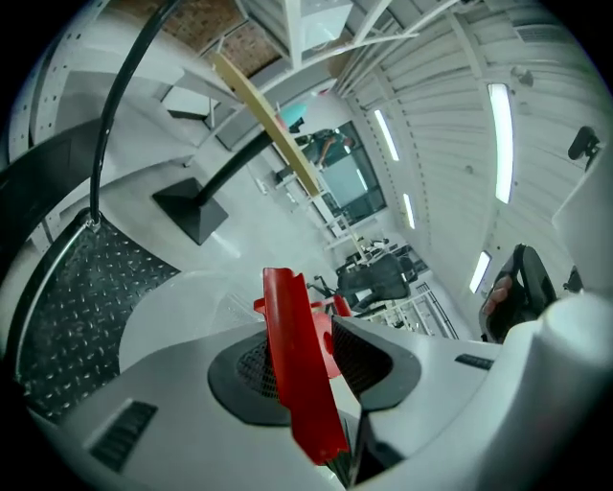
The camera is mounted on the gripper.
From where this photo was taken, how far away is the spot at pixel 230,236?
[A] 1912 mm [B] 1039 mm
B
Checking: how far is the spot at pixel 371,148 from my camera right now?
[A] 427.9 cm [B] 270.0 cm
A
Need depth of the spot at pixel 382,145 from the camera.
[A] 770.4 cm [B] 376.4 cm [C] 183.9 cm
B
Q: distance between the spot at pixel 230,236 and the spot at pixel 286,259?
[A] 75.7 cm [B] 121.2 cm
A
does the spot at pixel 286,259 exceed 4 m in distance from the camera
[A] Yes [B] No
B
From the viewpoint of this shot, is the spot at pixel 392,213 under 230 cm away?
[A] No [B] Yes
A
